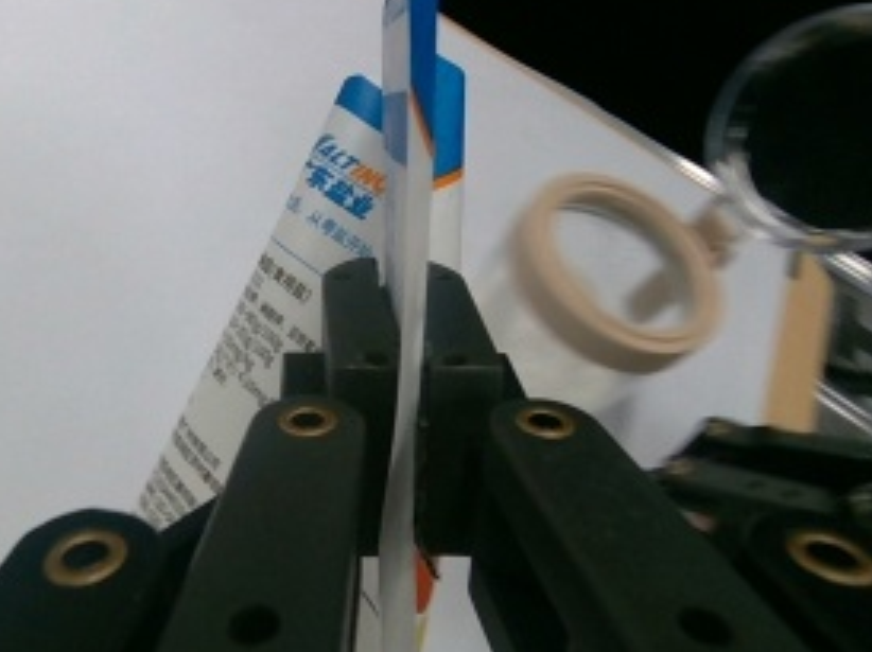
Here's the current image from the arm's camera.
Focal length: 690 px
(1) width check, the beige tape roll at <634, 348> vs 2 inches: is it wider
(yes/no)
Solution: yes
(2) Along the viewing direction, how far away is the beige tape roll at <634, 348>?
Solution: about 9.0 inches
